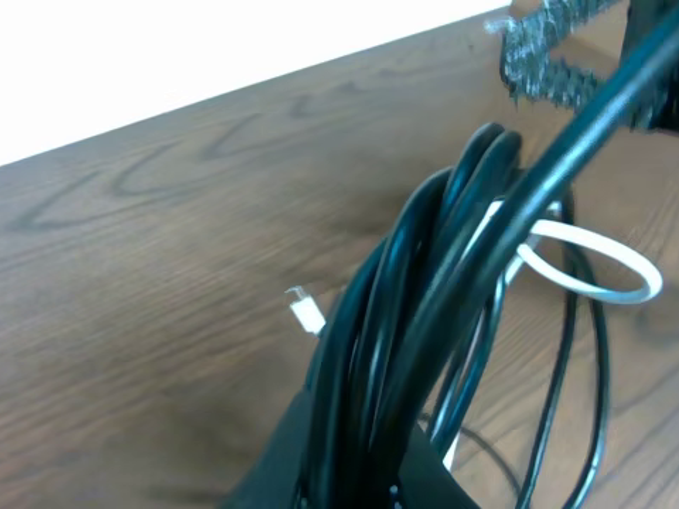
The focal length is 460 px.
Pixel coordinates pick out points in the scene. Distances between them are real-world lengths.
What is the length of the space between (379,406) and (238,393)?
311mm

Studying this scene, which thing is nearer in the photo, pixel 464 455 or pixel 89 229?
pixel 464 455

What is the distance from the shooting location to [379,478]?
7.0 cm

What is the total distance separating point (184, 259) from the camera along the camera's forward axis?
439 millimetres

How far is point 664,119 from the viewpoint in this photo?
16.6 centimetres

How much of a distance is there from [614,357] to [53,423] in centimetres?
46.1

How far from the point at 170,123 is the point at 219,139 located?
6.9 cm

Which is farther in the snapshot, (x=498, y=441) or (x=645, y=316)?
(x=645, y=316)

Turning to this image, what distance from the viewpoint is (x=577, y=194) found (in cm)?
53.9

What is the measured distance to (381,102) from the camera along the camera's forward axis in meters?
0.630

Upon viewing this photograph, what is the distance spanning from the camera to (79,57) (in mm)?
482

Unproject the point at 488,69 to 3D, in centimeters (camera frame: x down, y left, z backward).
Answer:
(-28.8, -23.3, -71.1)

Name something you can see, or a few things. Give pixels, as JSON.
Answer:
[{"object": "white cable", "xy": [648, 272]}, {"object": "black cables", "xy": [375, 325]}]

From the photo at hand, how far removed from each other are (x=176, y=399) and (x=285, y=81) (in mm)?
460

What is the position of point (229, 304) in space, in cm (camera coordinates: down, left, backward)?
(4.5, 9.7, -41.1)

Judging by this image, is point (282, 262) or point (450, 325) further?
point (282, 262)

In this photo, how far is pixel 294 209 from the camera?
0.490m

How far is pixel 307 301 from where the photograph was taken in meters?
0.417
